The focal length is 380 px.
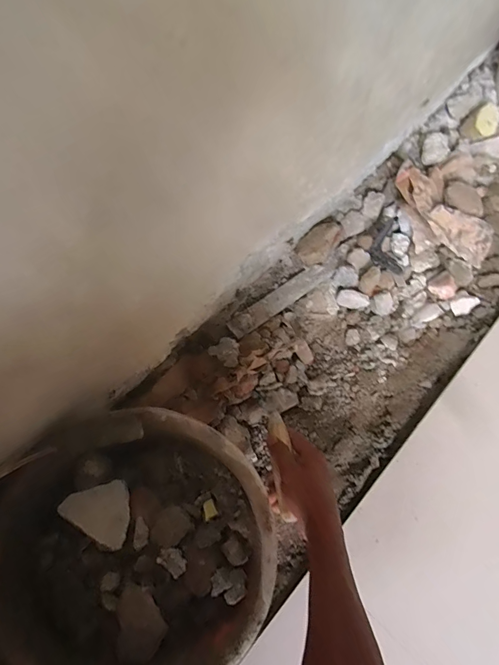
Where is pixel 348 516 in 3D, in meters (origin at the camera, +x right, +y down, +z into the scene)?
(0.142, 0.264, 0.552)

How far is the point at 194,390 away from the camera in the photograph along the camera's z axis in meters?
0.57

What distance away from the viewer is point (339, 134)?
471 millimetres

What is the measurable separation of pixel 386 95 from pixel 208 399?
0.48m

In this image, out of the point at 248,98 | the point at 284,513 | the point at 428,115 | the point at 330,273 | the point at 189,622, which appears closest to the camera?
the point at 248,98

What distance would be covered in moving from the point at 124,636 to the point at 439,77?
0.88m

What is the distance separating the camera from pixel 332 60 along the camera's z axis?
34.1 cm

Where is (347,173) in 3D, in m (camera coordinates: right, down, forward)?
(0.154, -0.249, 0.603)

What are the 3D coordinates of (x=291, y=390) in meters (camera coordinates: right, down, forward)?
(0.065, 0.090, 0.597)

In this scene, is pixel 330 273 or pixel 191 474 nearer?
pixel 191 474

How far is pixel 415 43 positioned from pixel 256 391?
1.603 feet

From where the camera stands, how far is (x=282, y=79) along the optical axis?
0.30m

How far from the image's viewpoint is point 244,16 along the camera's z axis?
0.749 ft

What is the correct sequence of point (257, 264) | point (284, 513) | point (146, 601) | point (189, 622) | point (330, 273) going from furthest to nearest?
point (330, 273) → point (257, 264) → point (284, 513) → point (189, 622) → point (146, 601)

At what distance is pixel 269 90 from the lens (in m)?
0.30

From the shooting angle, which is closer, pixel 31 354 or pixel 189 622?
pixel 31 354

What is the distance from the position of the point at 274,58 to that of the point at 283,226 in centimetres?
27.3

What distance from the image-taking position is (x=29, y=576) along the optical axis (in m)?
0.40

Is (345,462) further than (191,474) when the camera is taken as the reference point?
Yes

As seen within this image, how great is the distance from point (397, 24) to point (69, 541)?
0.64m

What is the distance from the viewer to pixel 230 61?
245 mm

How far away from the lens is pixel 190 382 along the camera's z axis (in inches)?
22.52

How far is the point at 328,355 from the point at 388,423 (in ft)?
0.47
